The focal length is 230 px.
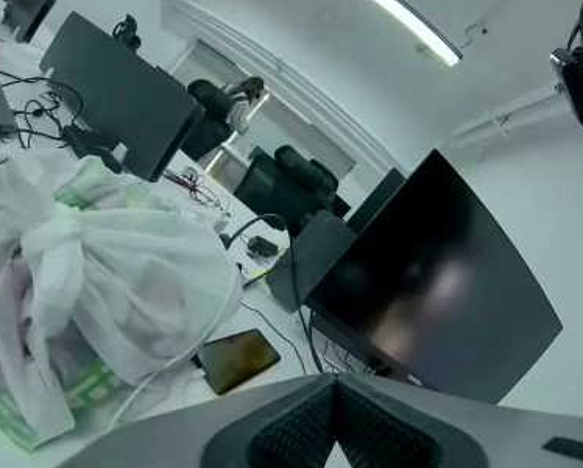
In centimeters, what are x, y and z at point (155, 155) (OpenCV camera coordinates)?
(-32.8, -19.1, 53.3)

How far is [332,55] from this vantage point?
2537 millimetres

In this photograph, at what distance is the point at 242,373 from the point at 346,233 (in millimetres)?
338

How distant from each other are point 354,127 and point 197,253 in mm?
2904

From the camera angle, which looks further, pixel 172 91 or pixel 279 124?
pixel 279 124

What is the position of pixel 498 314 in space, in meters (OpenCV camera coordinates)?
(0.432, 0.163, 0.364)

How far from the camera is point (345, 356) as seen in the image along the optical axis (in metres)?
0.530

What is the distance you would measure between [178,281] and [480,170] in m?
2.696

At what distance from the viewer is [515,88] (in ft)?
4.962

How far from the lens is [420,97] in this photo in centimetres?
244.8

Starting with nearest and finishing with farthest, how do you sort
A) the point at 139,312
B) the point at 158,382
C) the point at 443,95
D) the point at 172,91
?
the point at 139,312 → the point at 158,382 → the point at 172,91 → the point at 443,95

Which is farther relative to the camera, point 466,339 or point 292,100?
point 292,100

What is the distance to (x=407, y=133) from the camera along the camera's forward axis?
2.593 meters

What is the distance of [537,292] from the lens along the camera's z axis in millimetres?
350

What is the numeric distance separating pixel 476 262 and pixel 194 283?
1.526 ft

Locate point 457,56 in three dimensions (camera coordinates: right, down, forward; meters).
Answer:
(1.326, -1.563, 1.472)

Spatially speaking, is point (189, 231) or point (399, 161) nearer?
point (189, 231)

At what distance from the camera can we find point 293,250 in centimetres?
53.3

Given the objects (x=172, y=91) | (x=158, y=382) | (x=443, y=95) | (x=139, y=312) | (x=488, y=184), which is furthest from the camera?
(x=443, y=95)

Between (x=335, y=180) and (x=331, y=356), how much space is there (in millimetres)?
1287

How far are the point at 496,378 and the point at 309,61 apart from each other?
3.342 metres

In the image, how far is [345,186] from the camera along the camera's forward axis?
3.095m

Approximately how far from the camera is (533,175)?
1196 mm
